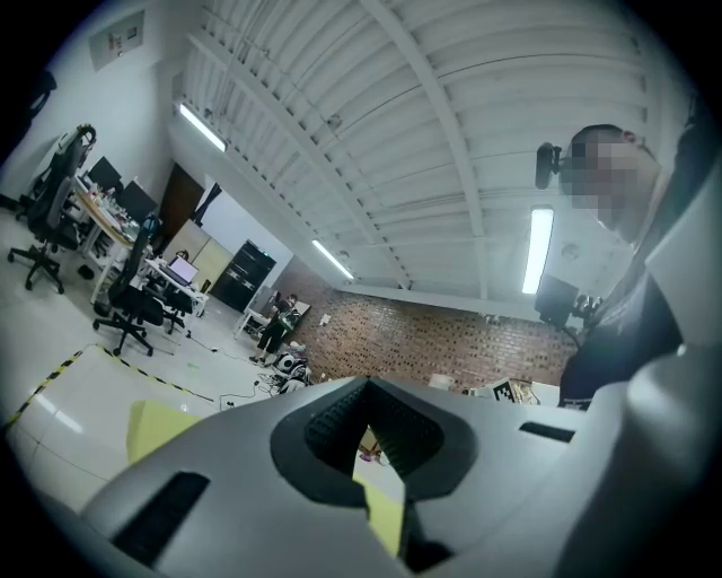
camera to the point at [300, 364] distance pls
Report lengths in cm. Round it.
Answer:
About 373cm
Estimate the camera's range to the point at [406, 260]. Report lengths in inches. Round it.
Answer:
About 123in
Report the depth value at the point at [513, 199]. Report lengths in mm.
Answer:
About 1300mm
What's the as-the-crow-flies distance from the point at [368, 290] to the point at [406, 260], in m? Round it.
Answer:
About 1.54m
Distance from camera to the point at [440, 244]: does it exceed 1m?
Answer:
Yes
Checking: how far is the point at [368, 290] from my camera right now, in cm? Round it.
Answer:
About 437cm
